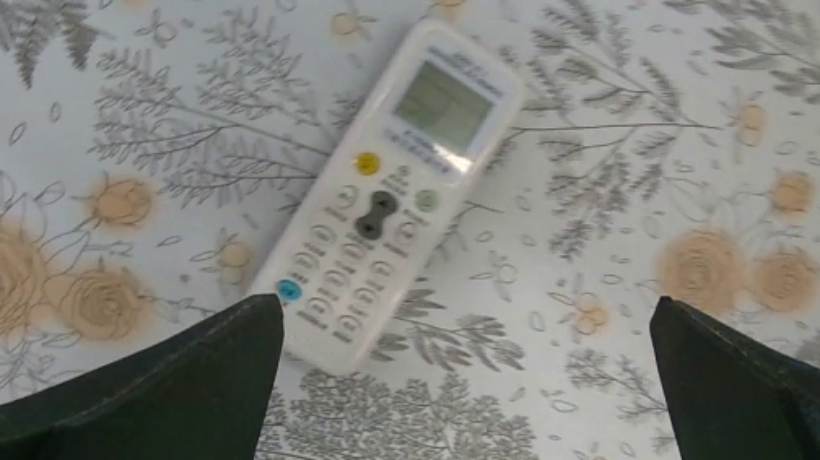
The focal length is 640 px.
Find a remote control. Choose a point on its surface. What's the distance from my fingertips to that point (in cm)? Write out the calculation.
Where the fingertips would meet: at (467, 314), depth ≈ 14.9 cm
Remote control: at (383, 202), depth ≈ 22.7 cm
Forward = object depth − fingertip depth = 22.7 − 14.9 = 7.8 cm
Right of the fingertips ≈ -3.1 cm
Down from the fingertips ≈ -3.0 cm
Distance = √(forward² + right² + down²) = √(7.8² + (-3.1)² + (-3.0)²) = 8.9 cm
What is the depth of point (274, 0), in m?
0.238
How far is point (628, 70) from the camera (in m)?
0.262
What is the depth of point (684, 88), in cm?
26.6
